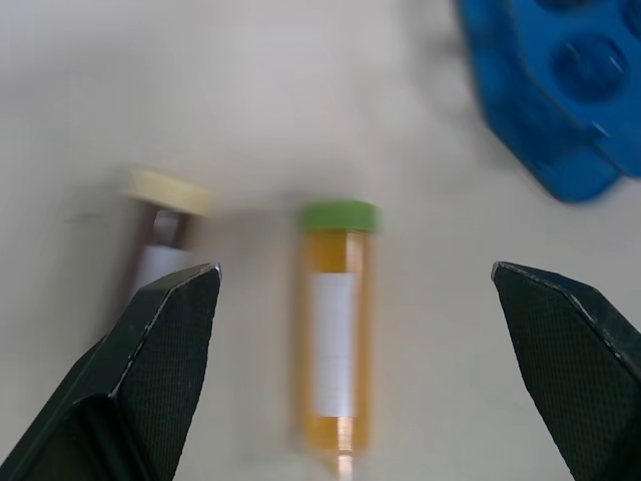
Along the camera's viewing axis, the surface at column 460, row 89 is 7.4 in out.
Relative to the camera, the surface at column 550, row 193 sits at a depth of 7.4 in.
From the lens, the surface at column 358, row 452 is about 6.1 in away.
Measured from the camera, the surface at column 541, row 124 sits behind the surface at column 606, row 53 by 1.0 in.
In this image, the depth of the dark tube at column 159, row 236 is roughly 6.2 in.
The depth of the surface at column 480, row 111 is 7.4 in.
The camera is separated from the surface at column 522, row 280 by 3.4 in.
